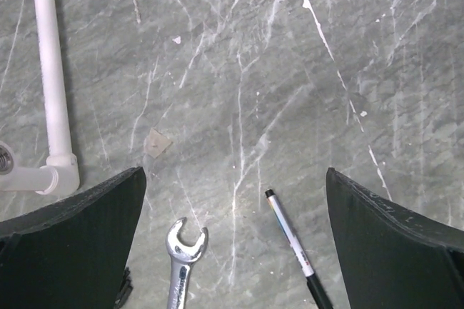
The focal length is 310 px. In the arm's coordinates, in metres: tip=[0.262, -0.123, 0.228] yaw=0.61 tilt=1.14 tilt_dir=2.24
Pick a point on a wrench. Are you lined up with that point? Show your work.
Wrench: at (186, 255)
Where the gripper would land if it went straight down: (265, 200)
Error right in the picture ≈ -0.090 m
Error up in the picture ≈ -0.063 m
Picture right, in the arm's axes = (cos(yaw), sin(yaw)) = (cos(0.61), sin(0.61)) = (0.820, 0.573)
Picture up, in the arm's axes = (-sin(yaw), cos(yaw)) = (-0.573, 0.820)
Move = error right × picture right + error up × picture up = -0.090 × (0.820, 0.573) + (-0.063) × (-0.573, 0.820) = (-0.038, -0.103) m
Target = tip + move = (0.262, -0.123) + (-0.038, -0.103) = (0.224, -0.226) m
Distance to move = √((-0.038)² + (-0.103)²) = 0.110 m
Lined up (within 0.02 m)? 0.110 ≥ 0.02, so no
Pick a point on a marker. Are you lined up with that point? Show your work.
Marker: at (316, 289)
Where the gripper would land if it went straight down: (265, 200)
Error right in the picture ≈ 0.054 m
Error up in the picture ≈ -0.094 m
Picture right, in the arm's axes = (cos(yaw), sin(yaw)) = (cos(0.61), sin(0.61)) = (0.820, 0.573)
Picture up, in the arm's axes = (-sin(yaw), cos(yaw)) = (-0.573, 0.820)
Move = error right × picture right + error up × picture up = 0.054 × (0.820, 0.573) + (-0.094) × (-0.573, 0.820) = (0.098, -0.046) m
Target = tip + move = (0.262, -0.123) + (0.098, -0.046) = (0.360, -0.169) m
Distance to move = √(0.098² + (-0.046)²) = 0.108 m
Lined up (within 0.02 m)? 0.108 ≥ 0.02, so no
